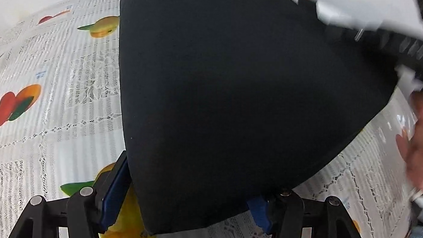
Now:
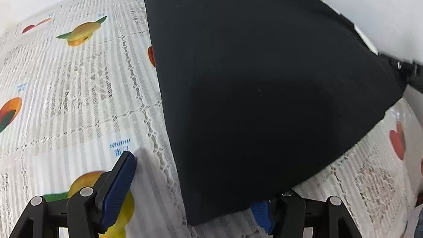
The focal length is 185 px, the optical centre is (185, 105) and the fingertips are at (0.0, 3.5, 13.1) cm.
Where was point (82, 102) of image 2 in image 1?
[110, 91]
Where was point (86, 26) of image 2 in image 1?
[109, 20]
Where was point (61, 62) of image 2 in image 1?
[84, 52]
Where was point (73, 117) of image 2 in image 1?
[100, 106]
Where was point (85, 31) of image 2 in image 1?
[109, 24]
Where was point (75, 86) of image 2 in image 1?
[101, 75]
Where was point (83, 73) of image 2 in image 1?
[109, 64]
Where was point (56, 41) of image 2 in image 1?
[77, 32]
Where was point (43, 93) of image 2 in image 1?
[65, 81]
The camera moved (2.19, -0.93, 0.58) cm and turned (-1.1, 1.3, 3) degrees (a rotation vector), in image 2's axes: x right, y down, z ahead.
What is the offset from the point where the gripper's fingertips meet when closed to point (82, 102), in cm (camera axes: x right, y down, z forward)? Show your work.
In image 1: (110, 91)
Lens distortion: too large to triangulate
Estimated depth: about 15.3 cm
Right of the camera: about -9.5 cm
Down from the camera: about -0.3 cm
Offset = (right, down, depth) - fingertips = (-9.5, -0.3, 15.3) - (0.0, 3.5, 13.1) = (-9.5, -3.8, 2.2) cm
Would the fingertips close on that exact spot? no
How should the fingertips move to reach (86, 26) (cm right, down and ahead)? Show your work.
In image 1: (109, 20)
Lens distortion: too large to triangulate
Estimated depth: about 24.4 cm
Right of the camera: about -15.7 cm
Down from the camera: about -12.5 cm
Offset = (right, down, depth) - fingertips = (-15.7, -12.5, 24.4) - (0.0, 3.5, 13.1) = (-15.7, -16.0, 11.3) cm
Would the fingertips close on that exact spot? no
